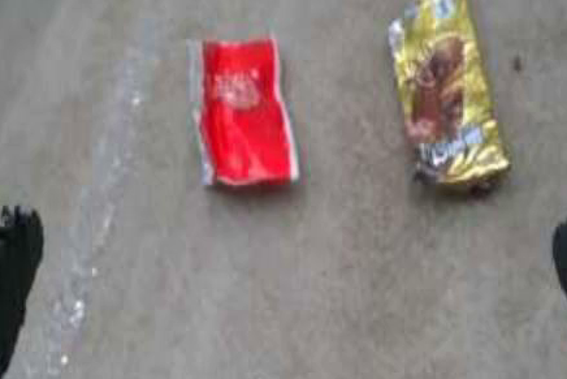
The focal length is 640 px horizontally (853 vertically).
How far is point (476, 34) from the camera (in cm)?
58.7
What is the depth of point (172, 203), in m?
0.595
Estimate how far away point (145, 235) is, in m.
0.586
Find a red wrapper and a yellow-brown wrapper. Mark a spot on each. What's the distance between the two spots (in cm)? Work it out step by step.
Red wrapper: at (247, 110), depth ≈ 57.3 cm
Yellow-brown wrapper: at (448, 80), depth ≈ 55.4 cm
Gap in the image plane ≈ 17.6 cm
Depth gap = 57.3 − 55.4 = 1.9 cm
Distance = √(gap in the image plane² + depth gap²) = √(17.6² + 1.9²) = 17.7 cm
